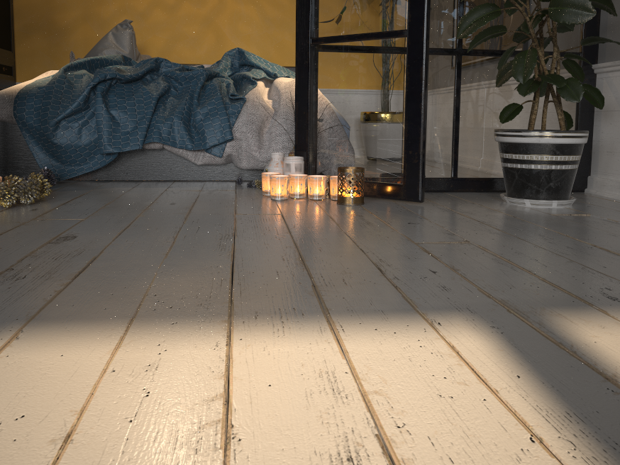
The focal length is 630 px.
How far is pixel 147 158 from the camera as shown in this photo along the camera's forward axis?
3.18 m

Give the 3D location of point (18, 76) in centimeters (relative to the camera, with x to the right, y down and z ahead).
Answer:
(-237, -126, 506)

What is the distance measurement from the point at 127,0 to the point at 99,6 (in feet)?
0.75

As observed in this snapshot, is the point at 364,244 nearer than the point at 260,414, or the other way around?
the point at 260,414

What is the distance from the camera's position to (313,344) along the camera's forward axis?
92cm

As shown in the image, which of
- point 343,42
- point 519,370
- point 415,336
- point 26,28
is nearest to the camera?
point 519,370

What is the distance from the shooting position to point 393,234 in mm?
1778

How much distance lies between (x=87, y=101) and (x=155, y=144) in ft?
1.24

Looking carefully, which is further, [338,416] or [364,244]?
[364,244]

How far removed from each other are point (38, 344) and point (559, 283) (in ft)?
3.12

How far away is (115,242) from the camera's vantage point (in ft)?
5.34

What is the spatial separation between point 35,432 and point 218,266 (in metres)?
0.75

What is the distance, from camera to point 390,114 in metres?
2.46

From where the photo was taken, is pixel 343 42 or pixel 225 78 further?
pixel 225 78

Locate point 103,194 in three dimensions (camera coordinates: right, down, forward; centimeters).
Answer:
(-86, -16, 264)

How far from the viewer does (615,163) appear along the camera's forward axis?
108 inches

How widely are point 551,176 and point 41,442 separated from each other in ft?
7.00

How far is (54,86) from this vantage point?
10.0 ft

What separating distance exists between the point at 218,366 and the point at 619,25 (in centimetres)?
258

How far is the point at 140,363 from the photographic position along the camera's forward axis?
33.0 inches

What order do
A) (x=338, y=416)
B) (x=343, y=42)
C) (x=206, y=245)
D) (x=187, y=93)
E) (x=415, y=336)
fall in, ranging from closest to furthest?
(x=338, y=416)
(x=415, y=336)
(x=206, y=245)
(x=343, y=42)
(x=187, y=93)

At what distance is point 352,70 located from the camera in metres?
2.54

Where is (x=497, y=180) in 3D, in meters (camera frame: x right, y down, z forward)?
(0.87, -0.24, 2.88)
